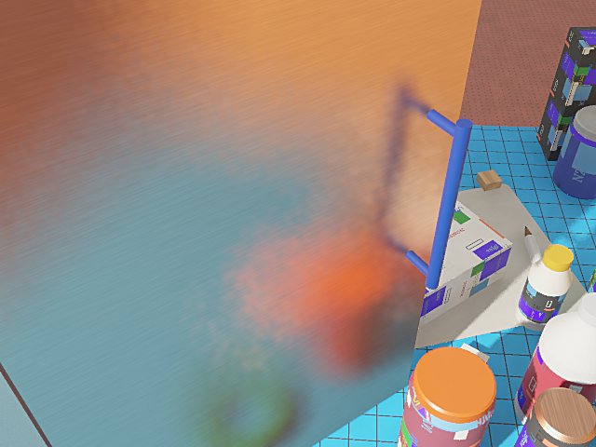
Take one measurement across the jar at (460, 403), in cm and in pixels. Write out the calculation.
True size ≈ 7.4 cm
Opposite edges: (407, 392), (492, 410)
Size in pixels = √((492 − 407)² + (410 − 392)²) = 87 px
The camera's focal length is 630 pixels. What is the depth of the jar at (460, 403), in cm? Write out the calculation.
Distance = focal length × true size / size in pixels = 630 × 7.4 / 87 = 53.6 cm
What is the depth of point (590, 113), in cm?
87.9
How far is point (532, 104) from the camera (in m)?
2.251
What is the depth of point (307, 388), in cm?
57.3
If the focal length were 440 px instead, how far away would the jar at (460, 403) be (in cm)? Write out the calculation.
Distance = focal length × true size / size in pixels = 440 × 7.4 / 87 = 37.4 cm
